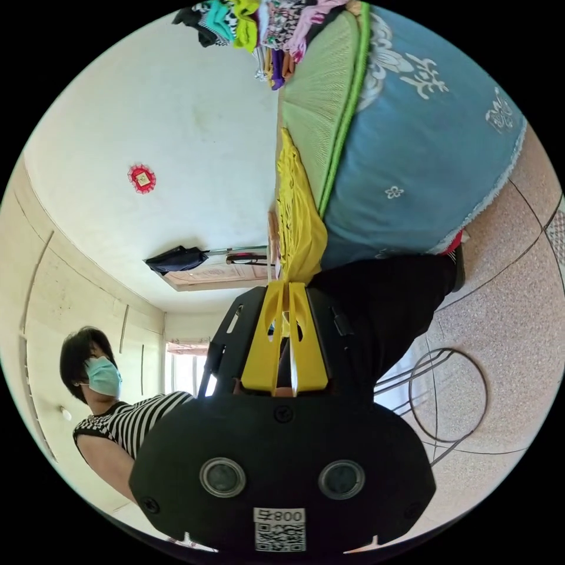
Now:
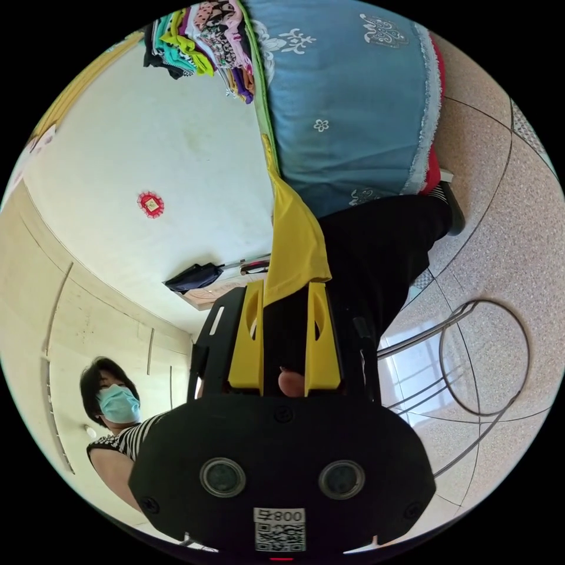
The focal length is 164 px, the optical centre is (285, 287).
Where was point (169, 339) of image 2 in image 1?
[144, 317]
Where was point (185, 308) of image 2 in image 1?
[163, 287]
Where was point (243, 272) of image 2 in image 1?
[228, 260]
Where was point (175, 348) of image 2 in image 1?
[148, 326]
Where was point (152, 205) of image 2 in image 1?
[143, 180]
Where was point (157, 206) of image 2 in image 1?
[148, 181]
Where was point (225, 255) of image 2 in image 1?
[212, 242]
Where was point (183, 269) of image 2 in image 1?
[167, 250]
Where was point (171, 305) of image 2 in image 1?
[149, 282]
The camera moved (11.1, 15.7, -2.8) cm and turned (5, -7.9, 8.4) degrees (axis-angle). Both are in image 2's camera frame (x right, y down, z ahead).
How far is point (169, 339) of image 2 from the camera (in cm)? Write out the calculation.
Match in image 1: (144, 317)
Lens distortion: too large to triangulate
Estimated depth ≈ 357.2 cm
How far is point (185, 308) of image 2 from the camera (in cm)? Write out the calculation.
Match in image 1: (163, 287)
Lens distortion: too large to triangulate
Estimated depth ≈ 330.4 cm
